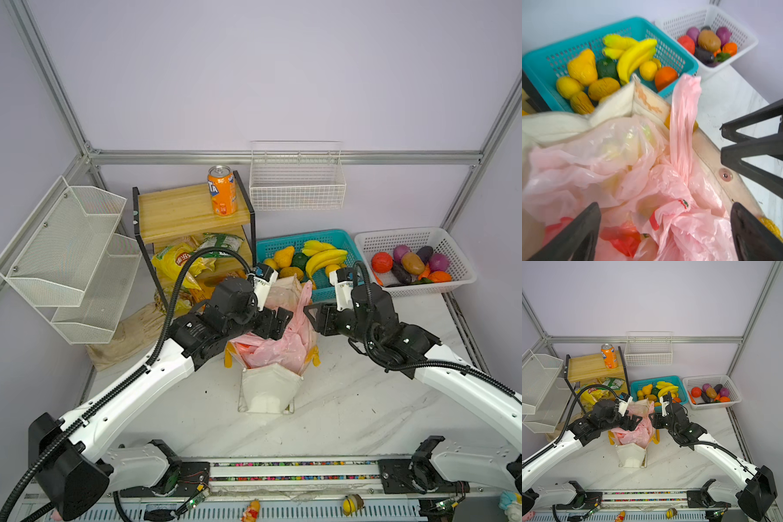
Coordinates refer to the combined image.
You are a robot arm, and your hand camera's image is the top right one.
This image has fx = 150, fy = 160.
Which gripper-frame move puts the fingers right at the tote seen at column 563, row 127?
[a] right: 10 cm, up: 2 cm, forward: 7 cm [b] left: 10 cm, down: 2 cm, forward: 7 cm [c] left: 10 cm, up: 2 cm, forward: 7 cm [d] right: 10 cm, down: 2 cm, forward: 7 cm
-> [c] left: 10 cm, up: 2 cm, forward: 7 cm
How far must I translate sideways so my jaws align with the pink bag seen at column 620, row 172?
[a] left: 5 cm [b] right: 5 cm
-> [a] left: 5 cm
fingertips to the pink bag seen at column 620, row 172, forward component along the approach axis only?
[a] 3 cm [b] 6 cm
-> [b] 6 cm
